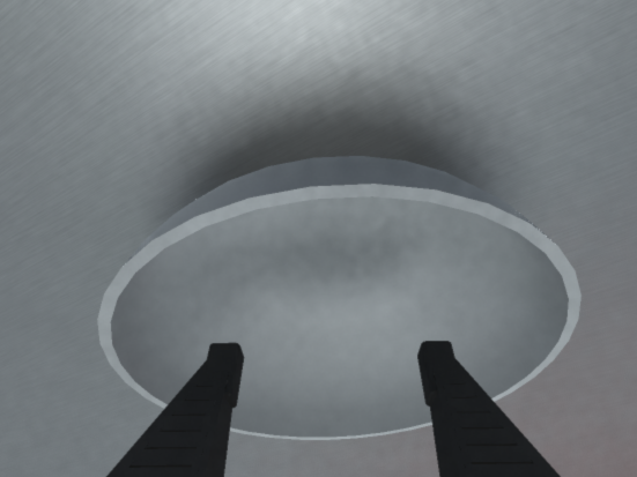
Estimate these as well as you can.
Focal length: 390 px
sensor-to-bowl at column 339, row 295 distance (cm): 16.4
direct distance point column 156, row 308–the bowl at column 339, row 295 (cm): 7.1
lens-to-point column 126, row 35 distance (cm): 9.5
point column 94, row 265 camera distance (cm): 15.3
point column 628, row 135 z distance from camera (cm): 11.7
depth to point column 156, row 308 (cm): 12.6
